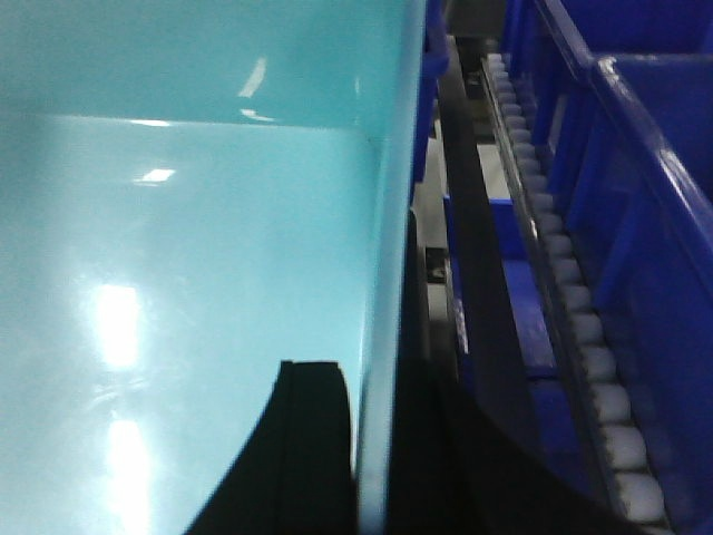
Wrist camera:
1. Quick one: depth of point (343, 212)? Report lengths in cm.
It's about 21.9 cm away.
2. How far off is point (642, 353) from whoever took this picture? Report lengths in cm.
Maybe 38.4 cm.
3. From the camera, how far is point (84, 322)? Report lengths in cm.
The depth is 20.1 cm.
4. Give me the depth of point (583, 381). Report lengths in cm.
I'd say 42.7 cm.
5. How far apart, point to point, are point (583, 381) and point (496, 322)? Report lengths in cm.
Roughly 8.3 cm.
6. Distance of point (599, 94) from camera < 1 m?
yep
